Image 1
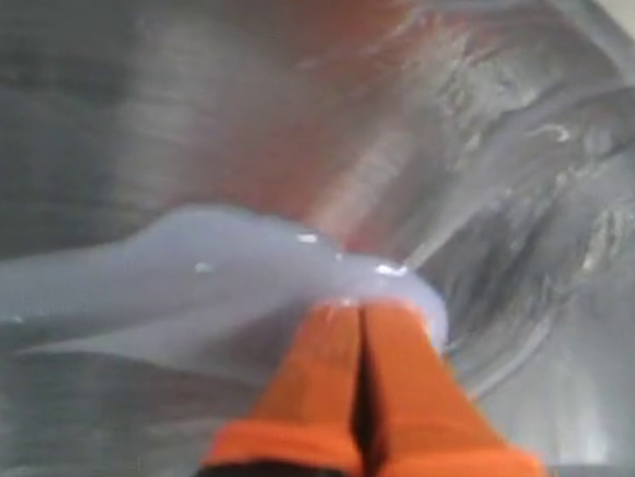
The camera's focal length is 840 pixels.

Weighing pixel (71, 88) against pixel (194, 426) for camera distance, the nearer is pixel (71, 88).
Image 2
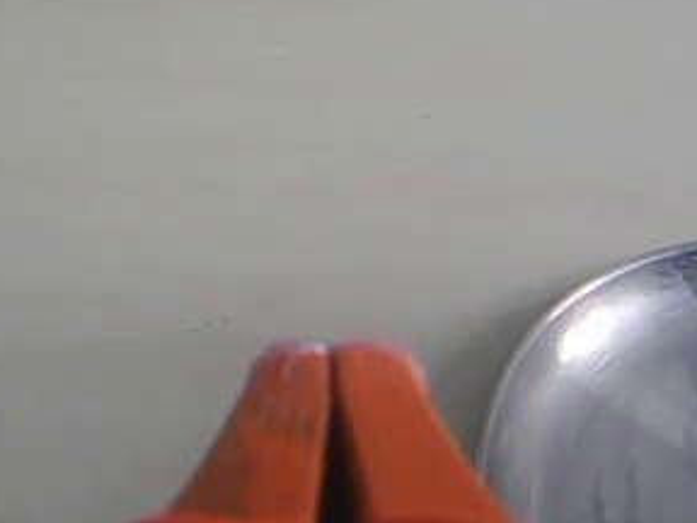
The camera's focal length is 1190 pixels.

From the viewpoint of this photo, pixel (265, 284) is 0.401 m away.
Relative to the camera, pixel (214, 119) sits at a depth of 0.472 m.
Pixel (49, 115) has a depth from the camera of 0.464 m.
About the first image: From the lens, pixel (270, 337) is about 0.124 m away.
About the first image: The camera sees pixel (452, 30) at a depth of 0.111 m.
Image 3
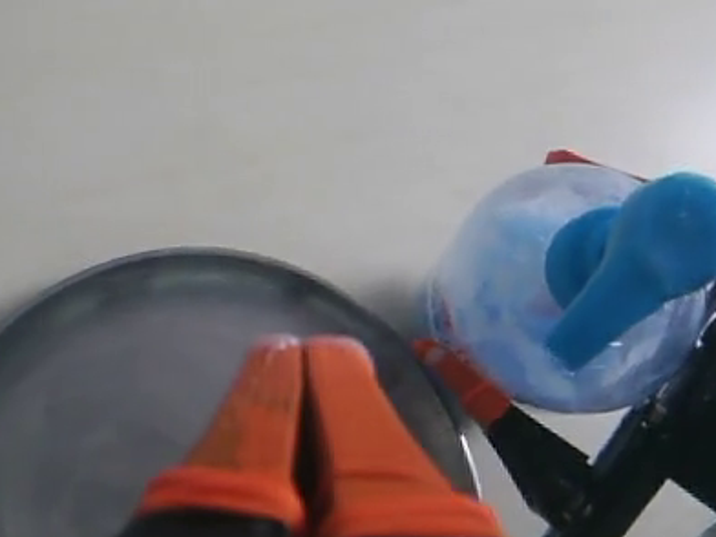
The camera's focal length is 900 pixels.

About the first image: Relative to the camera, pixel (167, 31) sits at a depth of 0.103 m.
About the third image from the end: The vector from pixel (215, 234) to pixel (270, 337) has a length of 0.018 m.
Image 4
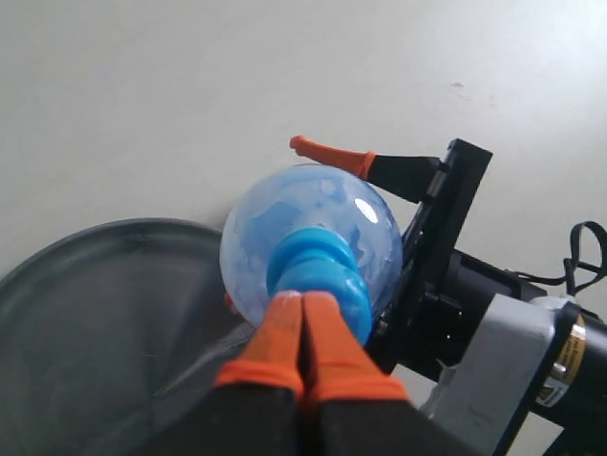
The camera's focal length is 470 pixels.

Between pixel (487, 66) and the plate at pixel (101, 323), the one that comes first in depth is the plate at pixel (101, 323).
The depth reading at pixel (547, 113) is 0.483 m.
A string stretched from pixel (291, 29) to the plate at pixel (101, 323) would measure 0.292 m.
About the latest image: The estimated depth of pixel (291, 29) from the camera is 0.421 m.
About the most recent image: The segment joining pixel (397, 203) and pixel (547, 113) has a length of 0.200 m.
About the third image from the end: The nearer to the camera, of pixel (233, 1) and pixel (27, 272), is pixel (27, 272).
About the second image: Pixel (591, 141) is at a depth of 0.482 m.
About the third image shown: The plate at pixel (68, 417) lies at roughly 0.403 m from the camera.
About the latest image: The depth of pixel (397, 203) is 0.422 m.
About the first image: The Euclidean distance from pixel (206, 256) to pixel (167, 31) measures 0.031 m.
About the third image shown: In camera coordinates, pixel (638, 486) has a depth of 0.321 m.
